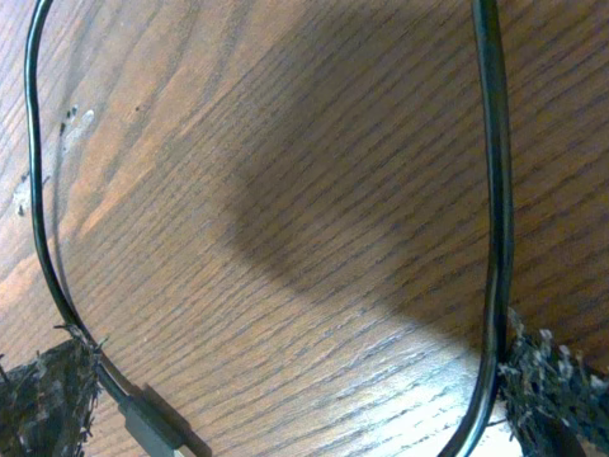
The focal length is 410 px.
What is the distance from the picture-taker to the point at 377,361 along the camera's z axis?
116mm

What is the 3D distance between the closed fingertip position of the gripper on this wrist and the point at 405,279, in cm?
4.0

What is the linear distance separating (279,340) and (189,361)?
0.139 ft

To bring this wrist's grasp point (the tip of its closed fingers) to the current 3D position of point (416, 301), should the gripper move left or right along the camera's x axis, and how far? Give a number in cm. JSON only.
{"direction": "right", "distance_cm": 3.3}

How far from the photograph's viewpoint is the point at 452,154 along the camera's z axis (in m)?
0.104

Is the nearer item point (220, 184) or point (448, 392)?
point (448, 392)

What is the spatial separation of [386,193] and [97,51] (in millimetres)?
143

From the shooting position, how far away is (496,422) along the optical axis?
0.102 m

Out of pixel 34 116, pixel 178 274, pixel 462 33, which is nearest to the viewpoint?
pixel 462 33

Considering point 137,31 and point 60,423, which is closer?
point 60,423

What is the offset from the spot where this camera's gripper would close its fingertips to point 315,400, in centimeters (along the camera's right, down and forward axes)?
(0.7, 1.8, 3.1)

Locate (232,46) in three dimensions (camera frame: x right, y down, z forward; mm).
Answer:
(-24, -61, 137)

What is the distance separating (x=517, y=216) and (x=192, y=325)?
0.112 m

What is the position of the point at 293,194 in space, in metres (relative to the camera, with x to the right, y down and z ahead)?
(-0.003, -0.010, 0.127)

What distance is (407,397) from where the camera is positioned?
0.112m

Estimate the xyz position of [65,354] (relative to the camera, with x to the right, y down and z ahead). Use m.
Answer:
(-0.049, 0.026, 0.081)

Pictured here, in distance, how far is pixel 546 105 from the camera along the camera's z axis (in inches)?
3.70

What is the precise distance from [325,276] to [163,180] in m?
0.076

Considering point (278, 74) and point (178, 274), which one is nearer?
point (278, 74)

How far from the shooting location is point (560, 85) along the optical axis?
0.093 meters

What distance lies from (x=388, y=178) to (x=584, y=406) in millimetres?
65

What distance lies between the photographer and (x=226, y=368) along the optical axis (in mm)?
143

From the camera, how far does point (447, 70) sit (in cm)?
10.4

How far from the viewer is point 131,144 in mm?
164

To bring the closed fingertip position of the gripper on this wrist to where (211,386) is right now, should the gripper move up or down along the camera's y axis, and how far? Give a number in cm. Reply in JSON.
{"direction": "down", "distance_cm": 2.3}

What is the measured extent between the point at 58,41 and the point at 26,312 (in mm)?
138

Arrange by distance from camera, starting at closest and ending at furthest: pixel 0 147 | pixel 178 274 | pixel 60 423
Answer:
pixel 60 423, pixel 178 274, pixel 0 147
